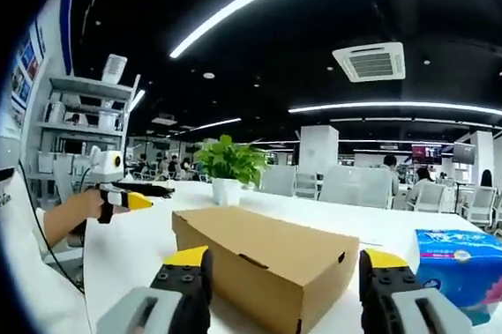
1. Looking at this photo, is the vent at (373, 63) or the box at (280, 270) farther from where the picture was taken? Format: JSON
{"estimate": "vent"}
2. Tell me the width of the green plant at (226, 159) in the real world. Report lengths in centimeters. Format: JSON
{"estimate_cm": 17.0}
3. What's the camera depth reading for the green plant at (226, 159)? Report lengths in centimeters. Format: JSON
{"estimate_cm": 81.8}
